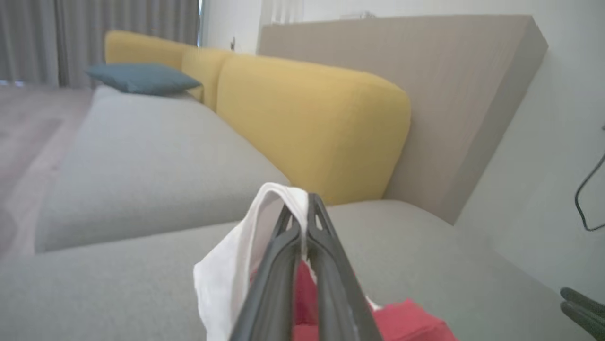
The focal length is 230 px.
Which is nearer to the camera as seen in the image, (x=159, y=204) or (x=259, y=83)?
(x=159, y=204)

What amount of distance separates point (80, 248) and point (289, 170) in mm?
561

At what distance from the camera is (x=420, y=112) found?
2.412 feet

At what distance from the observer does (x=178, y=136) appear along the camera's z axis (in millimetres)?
752

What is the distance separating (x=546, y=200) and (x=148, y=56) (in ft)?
9.756

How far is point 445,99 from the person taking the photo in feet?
2.203

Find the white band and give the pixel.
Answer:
(237, 265)

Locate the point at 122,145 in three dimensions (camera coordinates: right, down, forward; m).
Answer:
(-0.487, -0.096, 0.611)

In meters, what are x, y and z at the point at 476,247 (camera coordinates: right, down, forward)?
(0.399, 0.155, 0.516)

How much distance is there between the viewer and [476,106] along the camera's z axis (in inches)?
24.05

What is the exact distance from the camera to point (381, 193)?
0.814 m

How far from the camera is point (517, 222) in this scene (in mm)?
733

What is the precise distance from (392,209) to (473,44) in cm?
49.3

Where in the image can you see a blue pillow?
(142, 78)

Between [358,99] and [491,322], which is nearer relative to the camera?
[491,322]

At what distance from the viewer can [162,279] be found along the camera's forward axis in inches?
10.77

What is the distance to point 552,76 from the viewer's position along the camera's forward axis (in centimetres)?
64.7

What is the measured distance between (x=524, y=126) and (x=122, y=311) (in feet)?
3.483

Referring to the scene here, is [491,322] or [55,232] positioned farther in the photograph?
[55,232]
